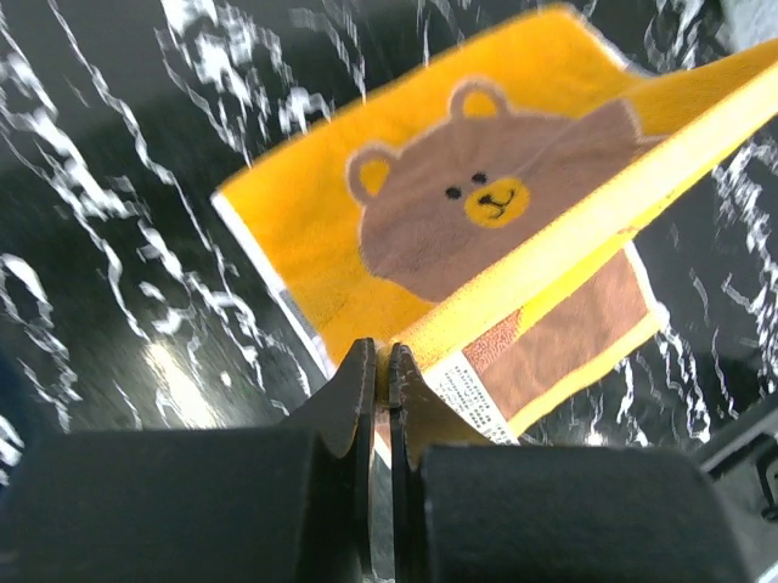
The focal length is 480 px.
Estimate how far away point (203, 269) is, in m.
0.284
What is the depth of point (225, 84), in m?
0.278
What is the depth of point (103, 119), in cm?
26.2
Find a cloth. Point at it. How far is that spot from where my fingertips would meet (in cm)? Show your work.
Where the fingertips would meet: at (384, 357), depth ≈ 14.9 cm
Cloth: at (457, 218), depth ≈ 26.3 cm
Ahead = object depth - fingertip depth = 26.3 - 14.9 = 11.4 cm
Right of the fingertips ≈ 3.9 cm
Down from the fingertips ≈ -6.2 cm
Distance = √(ahead² + right² + down²) = √(11.4² + 3.9² + (-6.2)²) = 13.6 cm
